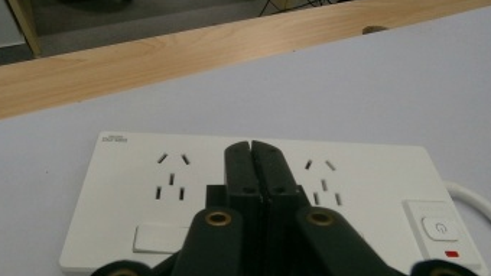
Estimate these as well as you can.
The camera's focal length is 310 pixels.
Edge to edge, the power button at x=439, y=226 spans 2 centimeters.
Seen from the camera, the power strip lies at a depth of 18 centimeters.
